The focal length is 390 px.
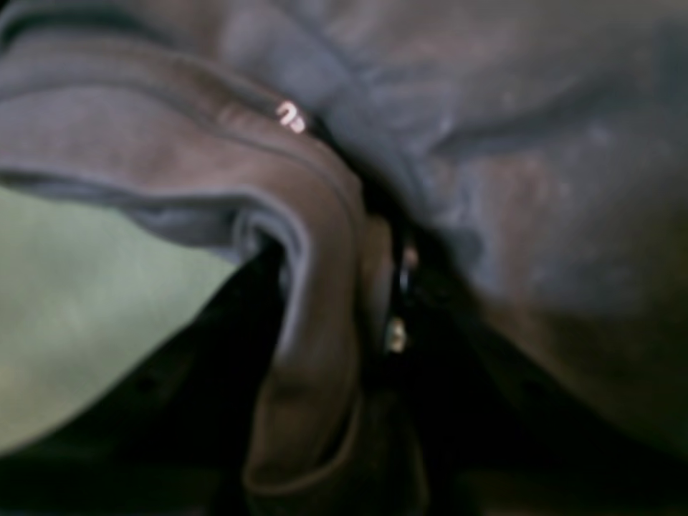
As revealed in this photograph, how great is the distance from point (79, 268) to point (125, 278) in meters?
0.017

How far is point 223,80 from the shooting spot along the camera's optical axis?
0.105 metres

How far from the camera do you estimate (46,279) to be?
0.135 m

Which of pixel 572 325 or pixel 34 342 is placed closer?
pixel 572 325

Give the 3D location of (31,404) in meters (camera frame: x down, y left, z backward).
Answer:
(0.054, 0.115, -0.140)

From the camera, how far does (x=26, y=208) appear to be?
5.20 inches

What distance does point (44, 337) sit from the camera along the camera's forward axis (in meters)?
0.137

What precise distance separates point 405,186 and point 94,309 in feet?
0.379

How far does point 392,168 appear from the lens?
105 millimetres

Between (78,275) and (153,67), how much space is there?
0.078 metres

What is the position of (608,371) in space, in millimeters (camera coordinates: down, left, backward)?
(31, -73, -107)

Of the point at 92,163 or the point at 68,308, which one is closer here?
the point at 92,163

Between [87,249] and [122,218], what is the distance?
0.017 meters

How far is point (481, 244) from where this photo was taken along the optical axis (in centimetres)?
10.5

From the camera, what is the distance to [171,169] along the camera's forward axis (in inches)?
4.01

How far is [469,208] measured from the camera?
105 mm

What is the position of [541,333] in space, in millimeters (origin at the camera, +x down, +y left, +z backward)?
(21, -54, -107)

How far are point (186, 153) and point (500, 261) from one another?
8.8 cm

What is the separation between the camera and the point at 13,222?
133 mm

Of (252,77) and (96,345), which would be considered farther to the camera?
(96,345)
